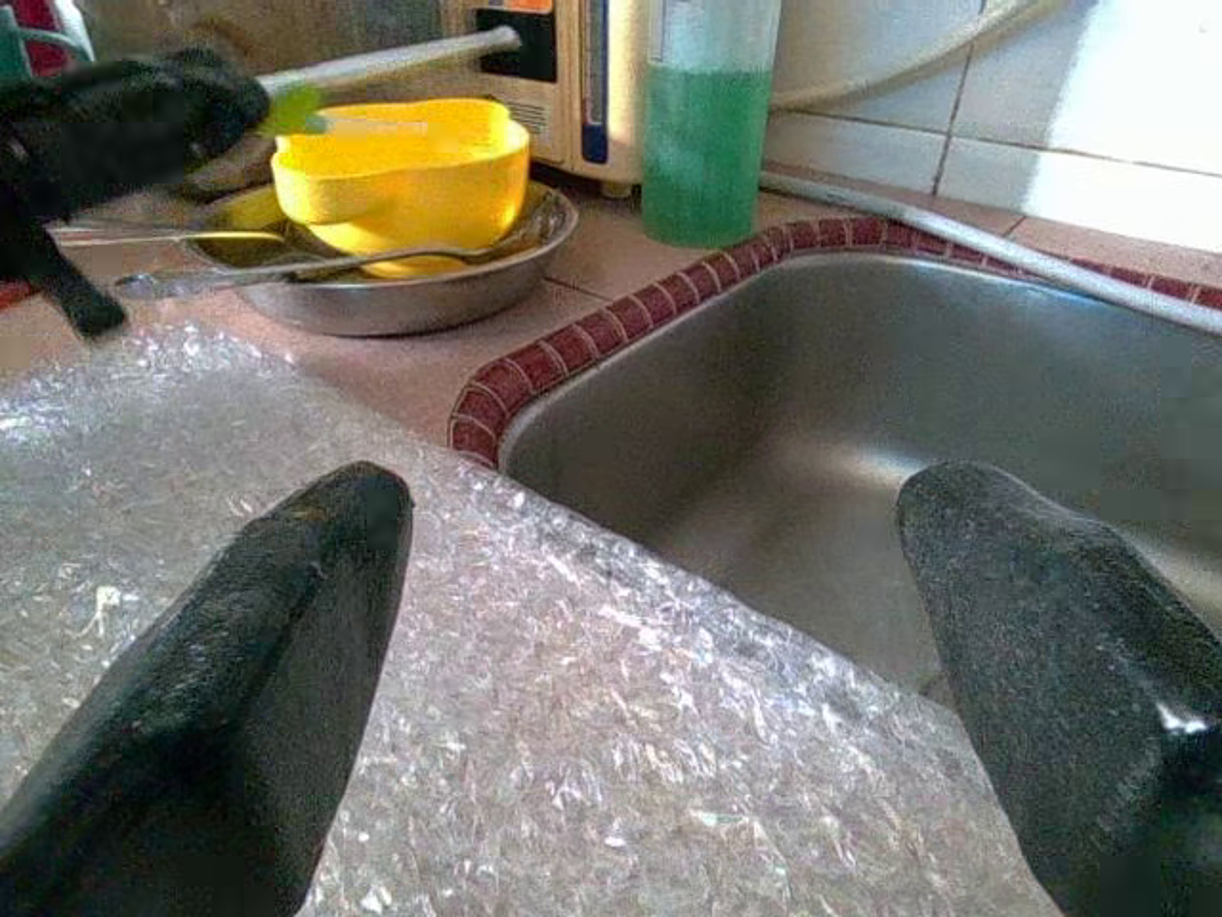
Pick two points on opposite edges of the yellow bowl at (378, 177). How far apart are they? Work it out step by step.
Physical size ≈ 10.1 cm
Endpoints: (276, 183), (528, 170)
Size in pixels = √((528 - 276)² + (183 - 170)²) = 252 px
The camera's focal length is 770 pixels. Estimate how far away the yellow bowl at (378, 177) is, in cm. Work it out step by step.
Distance = focal length · physical size / size in pixels = 770 · 10.1 / 252 = 30.9 cm
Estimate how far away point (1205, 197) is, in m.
0.41
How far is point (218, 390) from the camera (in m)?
0.23
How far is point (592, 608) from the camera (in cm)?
15.5
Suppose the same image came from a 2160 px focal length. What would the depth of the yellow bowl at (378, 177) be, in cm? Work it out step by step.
Distance = focal length · physical size / size in pixels = 2160 · 10.1 / 252 = 86.6 cm
